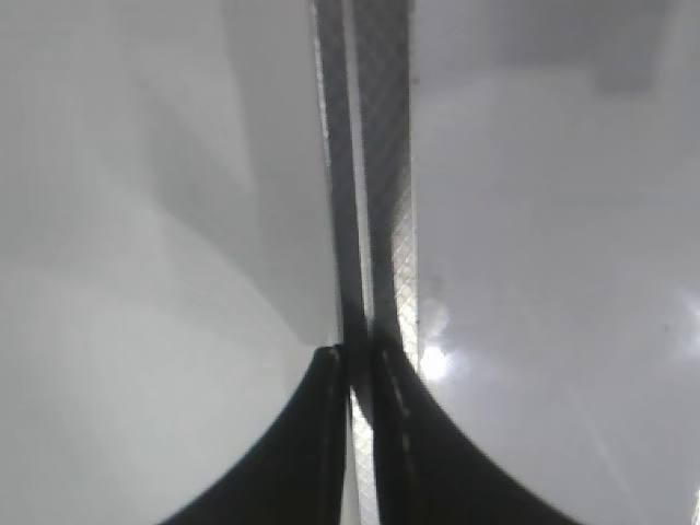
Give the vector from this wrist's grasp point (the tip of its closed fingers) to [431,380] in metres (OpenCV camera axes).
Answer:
(0.017, -0.002, 0.012)

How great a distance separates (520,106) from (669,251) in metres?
0.049

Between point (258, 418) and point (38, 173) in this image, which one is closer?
point (38, 173)

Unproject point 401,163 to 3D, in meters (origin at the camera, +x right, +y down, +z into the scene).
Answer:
(0.010, -0.016, 0.106)

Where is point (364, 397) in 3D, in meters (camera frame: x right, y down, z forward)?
(0.004, 0.038, 0.135)

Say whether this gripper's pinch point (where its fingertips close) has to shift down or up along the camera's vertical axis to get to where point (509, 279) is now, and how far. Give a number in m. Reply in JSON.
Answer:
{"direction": "up", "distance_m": 0.028}

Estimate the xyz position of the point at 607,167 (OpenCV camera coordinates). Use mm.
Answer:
(54, -16, 113)

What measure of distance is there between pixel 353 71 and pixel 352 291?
0.151 ft

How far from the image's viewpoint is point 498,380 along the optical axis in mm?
133

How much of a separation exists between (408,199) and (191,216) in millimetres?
46

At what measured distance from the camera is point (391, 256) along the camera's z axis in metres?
0.114

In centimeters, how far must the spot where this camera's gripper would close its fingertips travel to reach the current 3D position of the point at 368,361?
1.0

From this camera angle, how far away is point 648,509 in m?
0.161

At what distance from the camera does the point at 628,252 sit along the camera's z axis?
11.9cm

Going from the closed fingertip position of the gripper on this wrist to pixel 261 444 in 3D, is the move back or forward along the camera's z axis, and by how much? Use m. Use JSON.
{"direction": "back", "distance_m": 0.040}

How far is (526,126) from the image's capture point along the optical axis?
0.353ft

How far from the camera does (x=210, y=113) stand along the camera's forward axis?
10.6 centimetres

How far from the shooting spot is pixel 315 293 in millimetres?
125

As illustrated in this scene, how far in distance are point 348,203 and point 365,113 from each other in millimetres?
19

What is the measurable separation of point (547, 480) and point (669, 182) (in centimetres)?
8.9

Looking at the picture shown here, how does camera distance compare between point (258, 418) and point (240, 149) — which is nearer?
point (240, 149)

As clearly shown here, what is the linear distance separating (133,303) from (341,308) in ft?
0.157

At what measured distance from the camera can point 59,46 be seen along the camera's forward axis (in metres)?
0.099

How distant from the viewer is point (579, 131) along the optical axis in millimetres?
111
